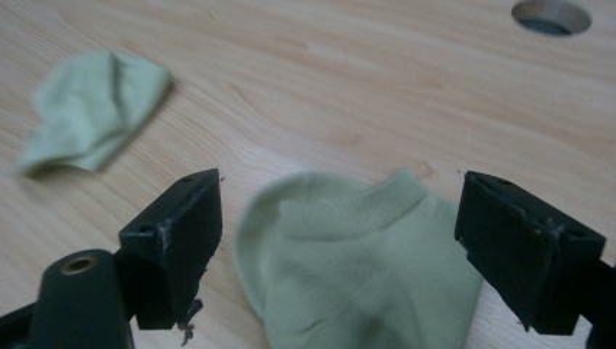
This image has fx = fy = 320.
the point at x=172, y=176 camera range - 18 centimeters
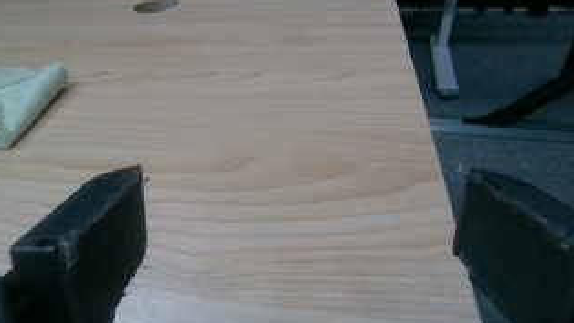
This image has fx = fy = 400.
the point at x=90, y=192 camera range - 8 centimeters
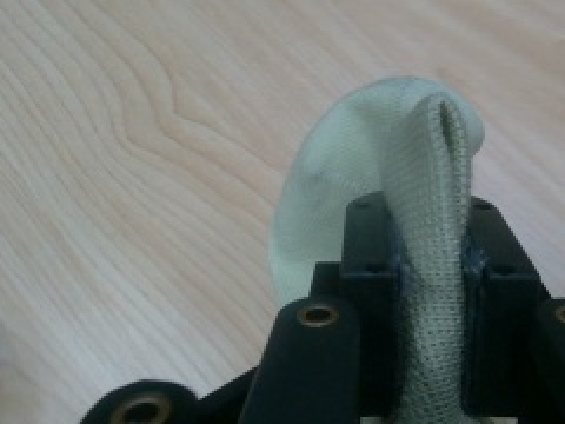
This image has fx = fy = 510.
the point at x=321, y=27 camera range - 27 centimeters
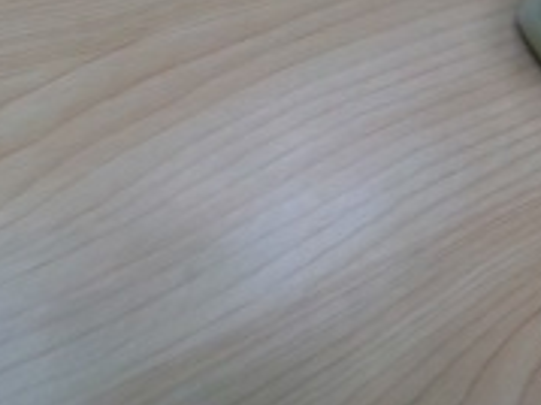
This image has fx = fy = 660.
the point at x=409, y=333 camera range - 15 centimeters
